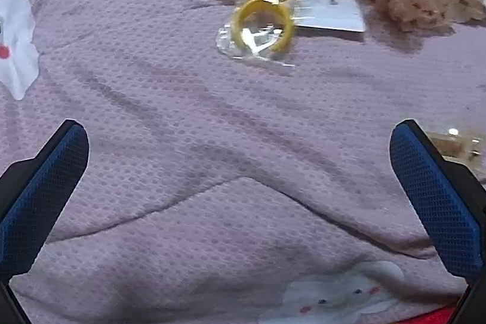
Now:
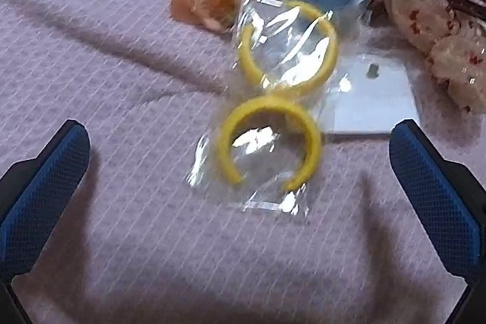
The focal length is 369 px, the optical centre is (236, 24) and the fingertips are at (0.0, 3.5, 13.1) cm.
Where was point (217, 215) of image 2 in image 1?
[231, 64]
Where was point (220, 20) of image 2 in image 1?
out of view
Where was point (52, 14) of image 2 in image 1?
out of view
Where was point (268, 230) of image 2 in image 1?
[262, 74]
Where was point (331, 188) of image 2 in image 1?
[302, 58]
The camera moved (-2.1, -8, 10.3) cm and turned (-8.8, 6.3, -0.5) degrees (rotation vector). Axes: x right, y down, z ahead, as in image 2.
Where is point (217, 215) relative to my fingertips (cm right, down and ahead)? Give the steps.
Same point in image 1: (231, 64)
Lens distortion: too large to triangulate
Depth ≈ 11.8 cm
Right of the camera ≈ -0.7 cm
Down from the camera ≈ 6.8 cm
Offset = (right, down, depth) - fingertips = (-0.7, 6.8, 11.8) - (0.0, 3.5, 13.1) = (-0.7, 3.3, -1.3) cm
Between the fingers? no
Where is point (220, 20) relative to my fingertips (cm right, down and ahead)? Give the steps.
Same point in image 1: out of view, so can't triangulate
Depth ≈ 15.7 cm
Right of the camera = (x - centre x) * depth / focal length = (220 - 236) * 15.7 / 369 = -0.7 cm
Down from the camera = (y - centre y) * depth / focal length = (20 - 24) * 15.7 / 369 = -0.2 cm
Offset = (right, down, depth) - fingertips = (-0.7, -0.2, 15.7) - (0.0, 3.5, 13.1) = (-0.7, -3.7, 2.6) cm
Between the fingers? no
